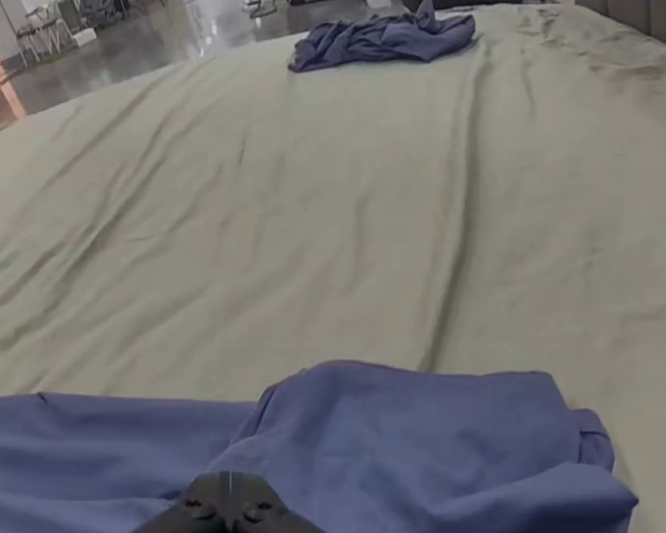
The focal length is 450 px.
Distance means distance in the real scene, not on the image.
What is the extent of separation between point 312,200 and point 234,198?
8.8 centimetres

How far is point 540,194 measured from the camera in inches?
16.60

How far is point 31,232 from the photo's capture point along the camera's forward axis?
1.640ft

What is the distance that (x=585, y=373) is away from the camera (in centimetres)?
27.5

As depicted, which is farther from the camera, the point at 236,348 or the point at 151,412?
the point at 236,348

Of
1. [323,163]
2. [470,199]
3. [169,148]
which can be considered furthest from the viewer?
[169,148]

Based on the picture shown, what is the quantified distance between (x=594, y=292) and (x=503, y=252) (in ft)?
0.270

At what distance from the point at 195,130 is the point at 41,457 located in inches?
21.40

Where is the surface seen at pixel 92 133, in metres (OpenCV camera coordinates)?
(-0.440, -0.260, 0.749)

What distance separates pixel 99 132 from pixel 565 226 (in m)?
0.768

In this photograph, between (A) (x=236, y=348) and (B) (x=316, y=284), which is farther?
(B) (x=316, y=284)

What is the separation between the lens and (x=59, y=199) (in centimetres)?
55.8

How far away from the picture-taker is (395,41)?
0.752m

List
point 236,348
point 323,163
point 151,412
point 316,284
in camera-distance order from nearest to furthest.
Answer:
point 151,412 < point 236,348 < point 316,284 < point 323,163

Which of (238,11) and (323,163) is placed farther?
(238,11)

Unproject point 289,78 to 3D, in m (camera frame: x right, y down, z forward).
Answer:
(-0.066, -0.335, 0.768)

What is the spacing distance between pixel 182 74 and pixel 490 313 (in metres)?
0.890

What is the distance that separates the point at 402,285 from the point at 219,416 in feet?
0.582

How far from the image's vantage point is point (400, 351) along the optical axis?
30.7cm

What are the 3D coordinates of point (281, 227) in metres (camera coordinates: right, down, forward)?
(-0.048, -0.037, 0.427)

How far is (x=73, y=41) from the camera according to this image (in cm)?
515.0

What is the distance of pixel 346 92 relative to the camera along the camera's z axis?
0.671m

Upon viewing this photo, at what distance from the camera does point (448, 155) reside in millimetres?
490
